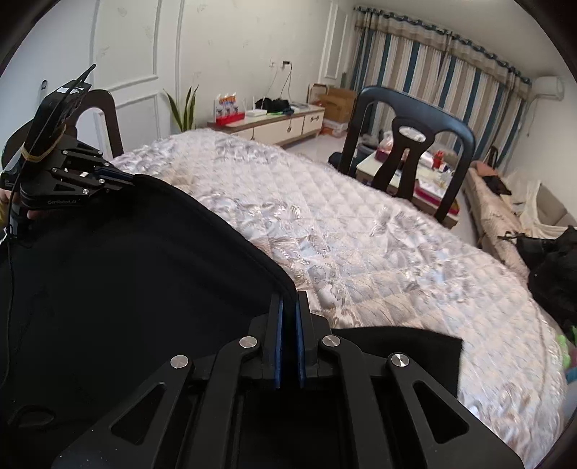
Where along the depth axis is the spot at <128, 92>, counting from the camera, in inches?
33.8
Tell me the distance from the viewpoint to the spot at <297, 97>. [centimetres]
233.5
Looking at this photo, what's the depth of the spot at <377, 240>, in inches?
9.6
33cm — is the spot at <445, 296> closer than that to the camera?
Yes
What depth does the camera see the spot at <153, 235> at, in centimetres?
16.1
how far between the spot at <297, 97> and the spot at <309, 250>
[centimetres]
277.2
